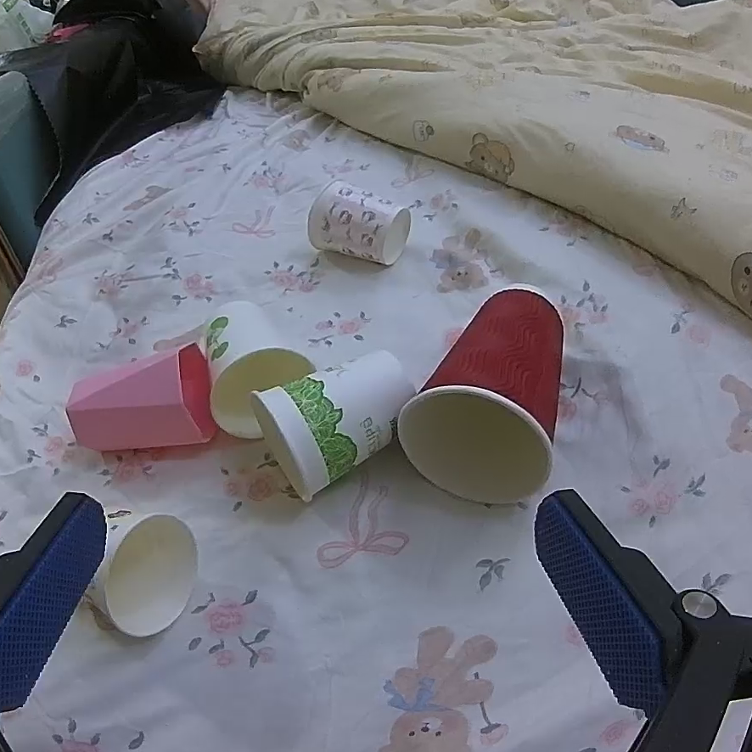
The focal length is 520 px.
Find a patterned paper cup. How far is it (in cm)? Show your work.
Position in the image: (325, 420)
Endpoints: (314, 373), (366, 458)
Size in pixels = sqrt((366 - 314)^2 + (458 - 373)^2) = 100 px
Actual size: about 5.6 cm
Distance = focal length * actual size / size in pixels = 520 * 5.6 / 100 = 29.1 cm
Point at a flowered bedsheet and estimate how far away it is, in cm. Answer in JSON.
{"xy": [264, 742], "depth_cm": 20.5}
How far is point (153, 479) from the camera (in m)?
0.333
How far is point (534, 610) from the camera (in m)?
0.230
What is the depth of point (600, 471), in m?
0.276
